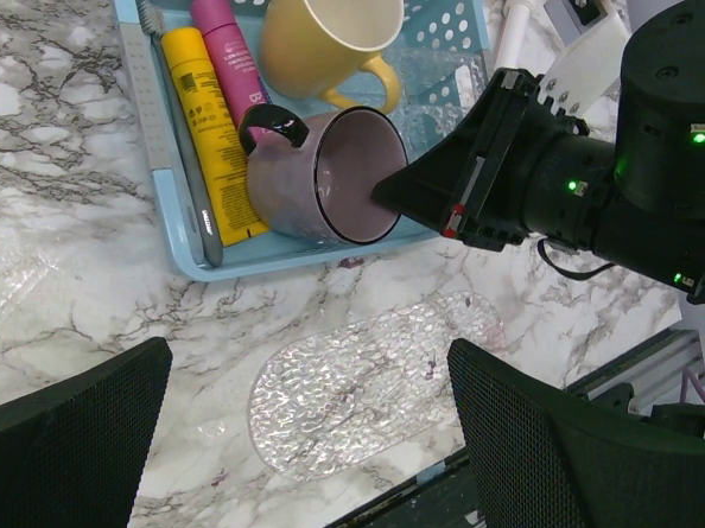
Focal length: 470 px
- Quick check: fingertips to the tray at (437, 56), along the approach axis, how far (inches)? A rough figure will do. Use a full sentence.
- The along-axis distance from the fingertips to the tray at (437, 56) works out to 14 inches.
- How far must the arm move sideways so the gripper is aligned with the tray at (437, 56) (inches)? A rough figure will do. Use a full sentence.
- The arm's lateral step to align the jaws with the tray at (437, 56) is 4 inches right.
